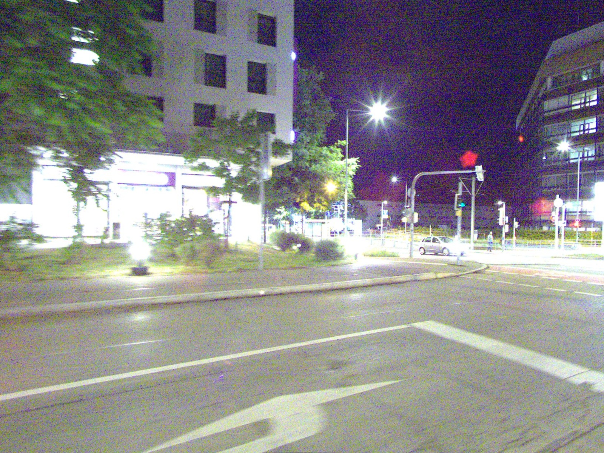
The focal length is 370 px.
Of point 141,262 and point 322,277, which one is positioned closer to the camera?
point 322,277

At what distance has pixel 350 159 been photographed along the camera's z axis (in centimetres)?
3410

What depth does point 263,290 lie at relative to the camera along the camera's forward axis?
8.07m

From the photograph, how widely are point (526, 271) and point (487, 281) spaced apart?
3648 millimetres

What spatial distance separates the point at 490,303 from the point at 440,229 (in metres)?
70.0

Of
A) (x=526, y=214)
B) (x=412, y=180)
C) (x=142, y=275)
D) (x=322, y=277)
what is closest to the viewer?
(x=142, y=275)

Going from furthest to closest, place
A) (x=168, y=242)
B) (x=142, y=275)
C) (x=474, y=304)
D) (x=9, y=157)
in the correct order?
(x=168, y=242), (x=9, y=157), (x=142, y=275), (x=474, y=304)

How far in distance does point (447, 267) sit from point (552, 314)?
7419 millimetres

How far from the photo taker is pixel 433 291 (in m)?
8.51

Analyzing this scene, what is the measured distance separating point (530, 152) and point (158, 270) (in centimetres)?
7414

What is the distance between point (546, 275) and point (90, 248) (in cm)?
1626

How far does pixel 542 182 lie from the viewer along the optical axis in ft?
195

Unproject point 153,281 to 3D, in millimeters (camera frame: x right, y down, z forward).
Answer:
(-3285, 1160, 8219)

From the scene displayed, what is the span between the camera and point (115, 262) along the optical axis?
10.9m

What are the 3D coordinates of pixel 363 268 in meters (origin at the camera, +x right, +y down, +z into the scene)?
(1.87, 1.24, 11.28)

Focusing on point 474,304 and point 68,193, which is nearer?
point 474,304

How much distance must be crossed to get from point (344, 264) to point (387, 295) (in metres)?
4.04

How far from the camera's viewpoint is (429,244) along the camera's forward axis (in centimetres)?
2840

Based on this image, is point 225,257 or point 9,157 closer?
point 9,157

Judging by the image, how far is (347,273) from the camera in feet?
34.1

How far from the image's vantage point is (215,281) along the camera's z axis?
838cm

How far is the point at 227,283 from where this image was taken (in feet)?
27.2

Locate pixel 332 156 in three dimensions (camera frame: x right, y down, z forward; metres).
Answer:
(2.56, -5.67, 31.54)
